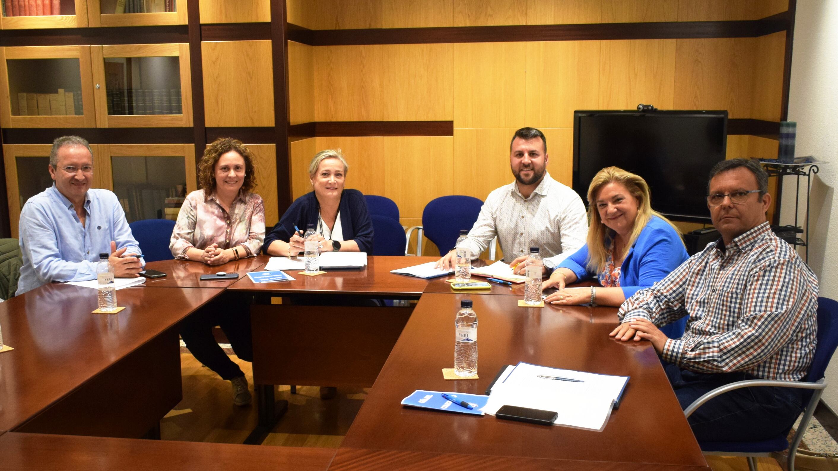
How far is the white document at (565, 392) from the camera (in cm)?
179.7
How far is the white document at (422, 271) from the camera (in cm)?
330.9
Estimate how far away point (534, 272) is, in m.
2.729
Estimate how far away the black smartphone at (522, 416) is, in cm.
165.8
